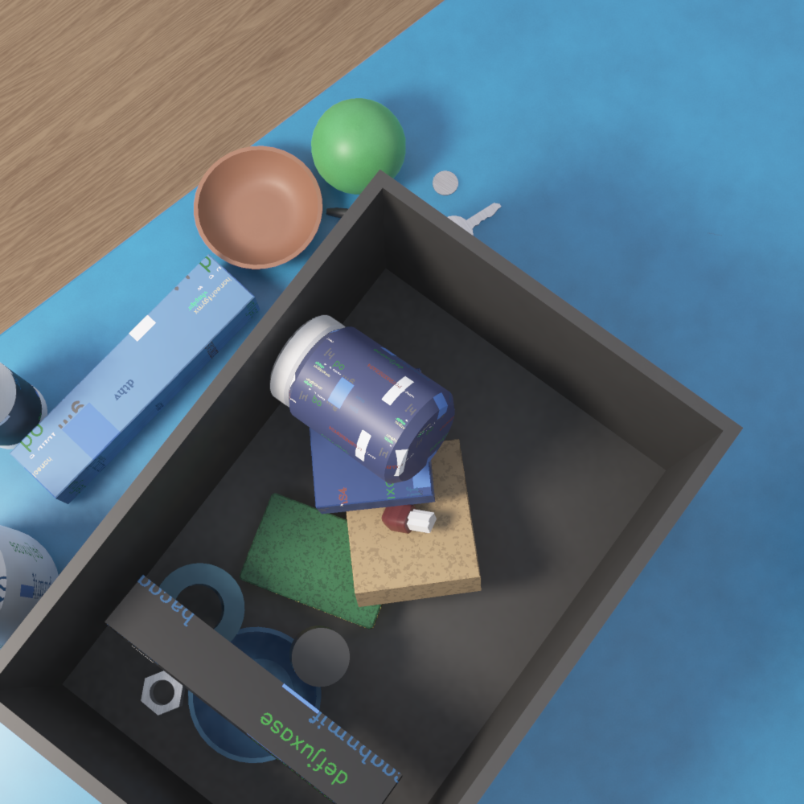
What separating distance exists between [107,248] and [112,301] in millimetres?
754

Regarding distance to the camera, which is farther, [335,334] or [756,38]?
[756,38]

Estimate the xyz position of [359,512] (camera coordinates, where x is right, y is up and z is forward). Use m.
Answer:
(-0.028, -0.072, 0.871)

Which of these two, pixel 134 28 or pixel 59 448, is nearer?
pixel 59 448

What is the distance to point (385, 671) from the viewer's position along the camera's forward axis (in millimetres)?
897

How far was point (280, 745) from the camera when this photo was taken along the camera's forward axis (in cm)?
77.0

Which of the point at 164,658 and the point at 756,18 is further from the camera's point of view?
the point at 756,18

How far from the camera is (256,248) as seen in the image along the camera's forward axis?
950 mm

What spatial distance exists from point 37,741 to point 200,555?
0.692ft

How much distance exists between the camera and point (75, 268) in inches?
65.70

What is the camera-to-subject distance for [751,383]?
3.075 ft

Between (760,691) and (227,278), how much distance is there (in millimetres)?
459

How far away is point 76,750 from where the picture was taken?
2.465 feet

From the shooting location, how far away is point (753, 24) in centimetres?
98.8

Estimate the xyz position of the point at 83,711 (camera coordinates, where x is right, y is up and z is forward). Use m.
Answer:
(-0.207, -0.201, 0.860)

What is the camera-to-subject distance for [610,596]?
0.74 metres

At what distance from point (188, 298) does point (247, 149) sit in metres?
0.12

